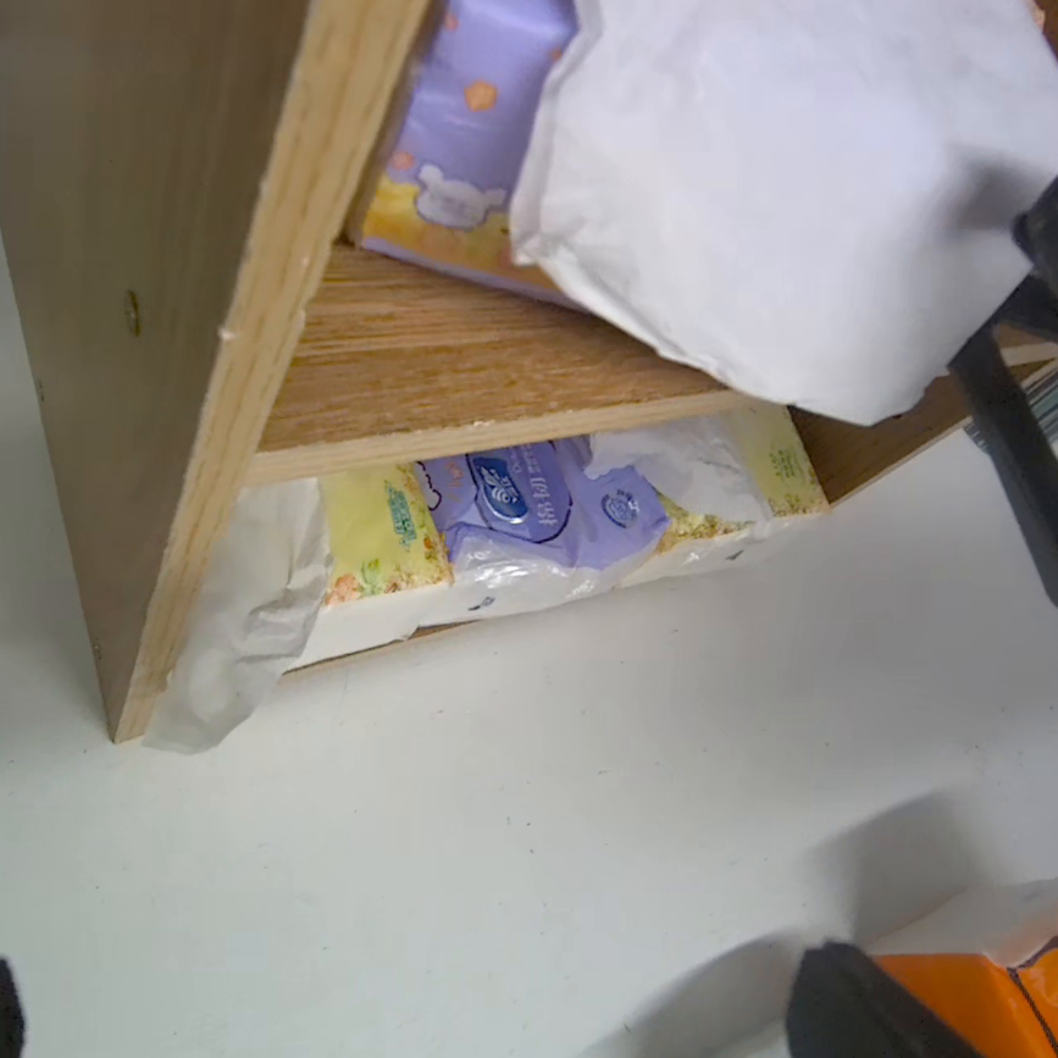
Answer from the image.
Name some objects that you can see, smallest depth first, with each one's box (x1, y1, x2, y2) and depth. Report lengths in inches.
- wooden shelf: [248, 244, 750, 483]; 6.3 in
- yellow tissue pack: [320, 462, 454, 606]; 10.2 in
- purple tissue pack: [420, 437, 669, 576]; 11.6 in

